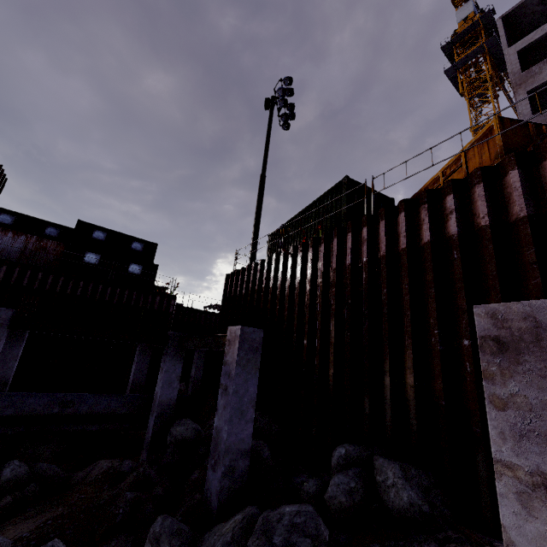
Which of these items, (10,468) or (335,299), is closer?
(335,299)

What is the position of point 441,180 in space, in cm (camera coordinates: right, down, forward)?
(466, -257, 759)

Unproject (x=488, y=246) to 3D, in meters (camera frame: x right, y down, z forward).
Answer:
(3.71, -0.47, 4.73)

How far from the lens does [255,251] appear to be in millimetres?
13500

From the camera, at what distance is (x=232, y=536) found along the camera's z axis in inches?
155

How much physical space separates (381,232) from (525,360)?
4760 millimetres

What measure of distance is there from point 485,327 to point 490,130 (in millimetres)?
6077

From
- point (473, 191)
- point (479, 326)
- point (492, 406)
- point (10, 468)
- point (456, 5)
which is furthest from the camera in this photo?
point (456, 5)

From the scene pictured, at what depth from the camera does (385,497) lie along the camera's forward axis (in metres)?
4.16

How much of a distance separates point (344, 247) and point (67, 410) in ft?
35.0

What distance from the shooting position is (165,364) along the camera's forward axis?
31.6 ft

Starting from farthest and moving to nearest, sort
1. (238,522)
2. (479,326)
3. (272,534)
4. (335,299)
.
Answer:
(335,299)
(238,522)
(272,534)
(479,326)

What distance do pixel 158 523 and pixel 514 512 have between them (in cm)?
481

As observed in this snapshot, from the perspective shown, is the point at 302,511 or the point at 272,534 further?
the point at 302,511

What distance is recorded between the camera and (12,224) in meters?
20.9

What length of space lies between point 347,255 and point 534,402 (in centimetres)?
547

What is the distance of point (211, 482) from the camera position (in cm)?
536

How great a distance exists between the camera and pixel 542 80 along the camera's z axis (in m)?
18.5

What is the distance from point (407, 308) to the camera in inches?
221

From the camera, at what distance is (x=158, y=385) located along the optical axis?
9.62 meters

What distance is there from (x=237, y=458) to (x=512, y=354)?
16.7 ft

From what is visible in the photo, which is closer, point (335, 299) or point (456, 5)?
point (335, 299)

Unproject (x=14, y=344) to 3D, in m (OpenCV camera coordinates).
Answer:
(-10.44, 2.85, 11.05)
